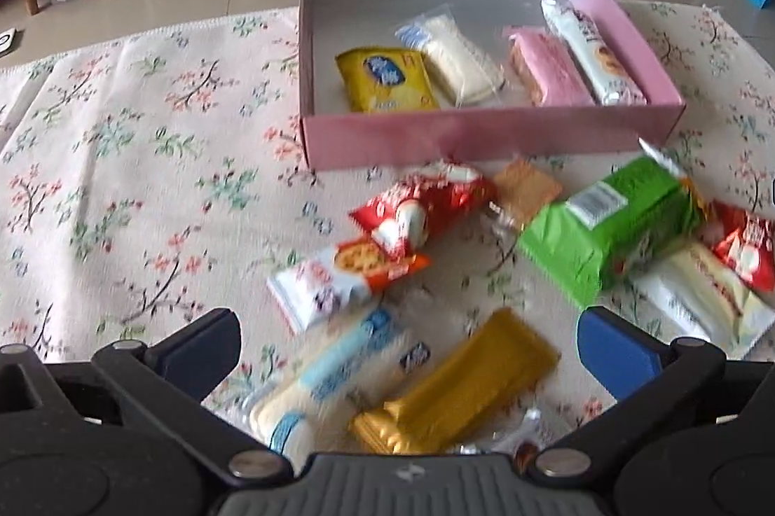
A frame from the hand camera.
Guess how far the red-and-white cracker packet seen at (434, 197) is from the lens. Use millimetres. Approx. 270 millimetres
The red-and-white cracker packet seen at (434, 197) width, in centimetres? Approx. 3.5 centimetres
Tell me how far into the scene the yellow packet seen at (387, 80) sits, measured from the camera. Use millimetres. Approx. 327 millimetres
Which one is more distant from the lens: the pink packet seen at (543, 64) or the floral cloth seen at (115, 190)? The pink packet
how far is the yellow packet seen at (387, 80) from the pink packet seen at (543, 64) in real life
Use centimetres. Approx. 10.9 centimetres
